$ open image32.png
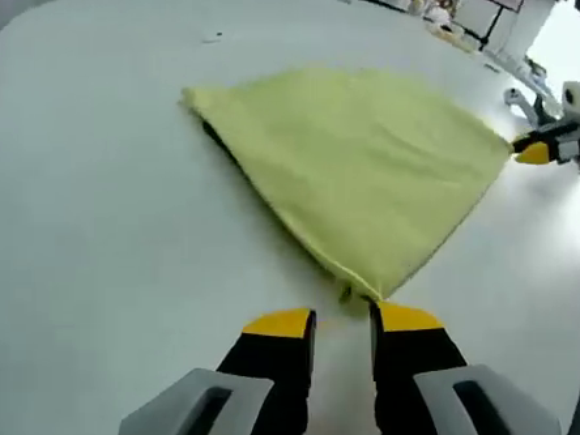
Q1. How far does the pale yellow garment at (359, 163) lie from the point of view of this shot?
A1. I'd say 20.0 centimeters.

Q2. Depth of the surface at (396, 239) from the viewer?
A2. About 16.6 centimeters.

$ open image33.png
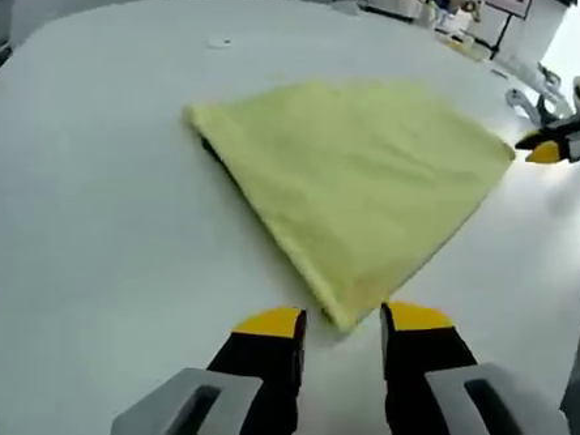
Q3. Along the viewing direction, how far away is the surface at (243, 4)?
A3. About 62.1 centimeters from the camera.

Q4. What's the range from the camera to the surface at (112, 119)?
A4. The camera is 21.0 centimeters from the surface at (112, 119).

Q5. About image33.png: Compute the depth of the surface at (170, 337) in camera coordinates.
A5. Somewhere near 12.0 centimeters.

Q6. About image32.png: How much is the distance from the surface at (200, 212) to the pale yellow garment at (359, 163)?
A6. My estimate is 12.0 centimeters.

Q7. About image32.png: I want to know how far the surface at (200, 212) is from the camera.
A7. Looks like 15.5 centimeters.

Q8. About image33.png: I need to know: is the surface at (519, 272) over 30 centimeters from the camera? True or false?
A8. False.

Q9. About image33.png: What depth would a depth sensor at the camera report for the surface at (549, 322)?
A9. Depth: 14.4 centimeters.

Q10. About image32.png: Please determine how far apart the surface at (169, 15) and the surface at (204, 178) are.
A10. approx 38.4 centimeters

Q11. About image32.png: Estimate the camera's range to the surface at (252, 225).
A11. Roughly 15.9 centimeters from the viewpoint.

